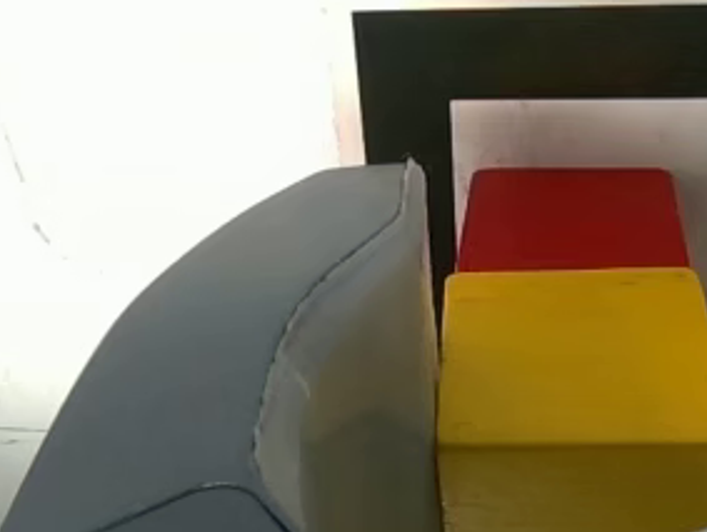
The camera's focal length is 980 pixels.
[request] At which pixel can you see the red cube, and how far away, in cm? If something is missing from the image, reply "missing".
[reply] <565, 213>, 17.9 centimetres
